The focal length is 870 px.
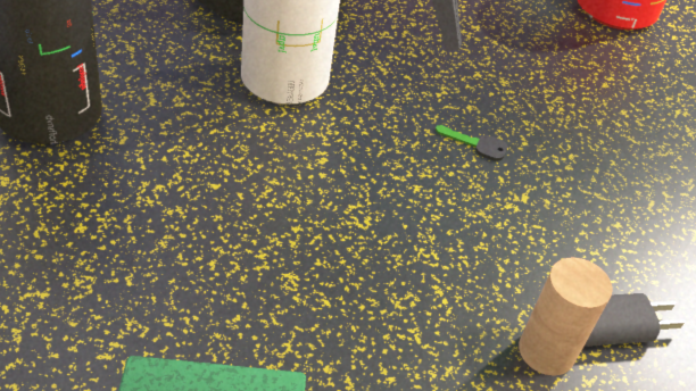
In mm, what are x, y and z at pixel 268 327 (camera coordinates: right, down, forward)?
(-43, 72, 470)

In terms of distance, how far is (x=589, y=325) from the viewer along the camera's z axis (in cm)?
44.1

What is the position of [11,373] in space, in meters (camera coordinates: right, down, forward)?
(-0.168, 0.089, 0.433)

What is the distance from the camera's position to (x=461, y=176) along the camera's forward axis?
0.57 m

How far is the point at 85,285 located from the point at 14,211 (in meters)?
0.07

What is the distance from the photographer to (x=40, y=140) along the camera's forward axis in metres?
0.53

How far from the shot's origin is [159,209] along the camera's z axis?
0.52 meters

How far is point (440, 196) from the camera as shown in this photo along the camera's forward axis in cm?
55.6

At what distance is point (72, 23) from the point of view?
0.49m

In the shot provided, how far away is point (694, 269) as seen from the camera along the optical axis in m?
0.54

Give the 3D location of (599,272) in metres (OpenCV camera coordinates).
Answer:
(0.128, 0.039, 0.444)

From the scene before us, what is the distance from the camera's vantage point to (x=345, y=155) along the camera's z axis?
571 millimetres

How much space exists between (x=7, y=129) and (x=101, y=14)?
0.487 feet

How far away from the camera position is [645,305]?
0.49m
